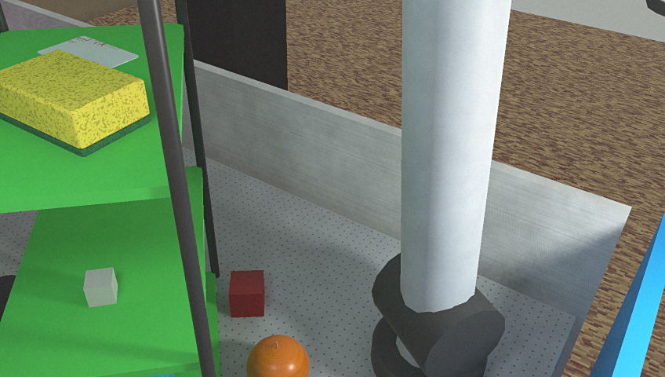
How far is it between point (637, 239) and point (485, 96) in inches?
87.77

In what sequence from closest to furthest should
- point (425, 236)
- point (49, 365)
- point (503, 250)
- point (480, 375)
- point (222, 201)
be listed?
1. point (49, 365)
2. point (425, 236)
3. point (480, 375)
4. point (503, 250)
5. point (222, 201)

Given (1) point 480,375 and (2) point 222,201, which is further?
(2) point 222,201

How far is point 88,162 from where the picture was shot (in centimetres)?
40.8

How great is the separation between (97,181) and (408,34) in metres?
0.26

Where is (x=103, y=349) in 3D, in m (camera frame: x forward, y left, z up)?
(0.508, 0.202, -0.141)

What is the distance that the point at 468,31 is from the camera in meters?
0.43

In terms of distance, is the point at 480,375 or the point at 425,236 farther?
the point at 480,375

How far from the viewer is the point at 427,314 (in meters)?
0.63

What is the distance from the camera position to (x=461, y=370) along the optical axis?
0.67m

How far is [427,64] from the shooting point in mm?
454

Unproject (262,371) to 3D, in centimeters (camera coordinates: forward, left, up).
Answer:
(65.7, 8.0, -20.9)

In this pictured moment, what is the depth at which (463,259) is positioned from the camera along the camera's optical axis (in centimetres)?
58.3

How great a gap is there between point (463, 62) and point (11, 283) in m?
0.71

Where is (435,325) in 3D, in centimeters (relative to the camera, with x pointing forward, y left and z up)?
(62.0, -11.1, -14.7)

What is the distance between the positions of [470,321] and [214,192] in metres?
0.56

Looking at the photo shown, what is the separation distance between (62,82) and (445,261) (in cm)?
38.0

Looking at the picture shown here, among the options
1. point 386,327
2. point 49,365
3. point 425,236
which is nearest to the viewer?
point 49,365

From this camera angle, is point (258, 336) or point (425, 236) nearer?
point (425, 236)

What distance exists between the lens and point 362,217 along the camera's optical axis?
989 mm

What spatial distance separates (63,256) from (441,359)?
0.42 m

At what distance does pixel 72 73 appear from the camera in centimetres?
44.1

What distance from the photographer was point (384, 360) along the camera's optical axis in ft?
2.30
